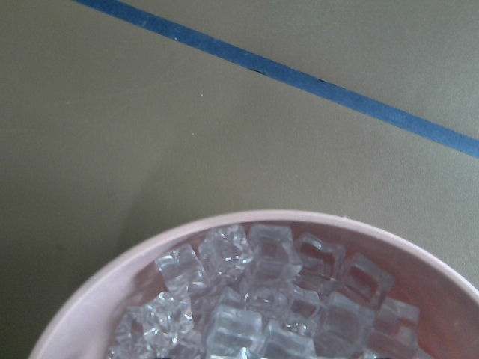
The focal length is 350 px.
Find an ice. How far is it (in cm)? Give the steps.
Location: (367, 283)
Edges: (345, 269), (385, 295)
Span in pixels = √((385 − 345)² + (295 − 269)²) = 48 px
True span ≈ 2.3 cm
Distance = focal length × true span / span in pixels = 350 × 2.3 / 48 = 16.8 cm
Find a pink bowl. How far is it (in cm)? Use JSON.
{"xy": [78, 332], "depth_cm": 14.6}
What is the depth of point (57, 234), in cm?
22.4
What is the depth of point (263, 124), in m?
0.216
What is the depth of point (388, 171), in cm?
21.5
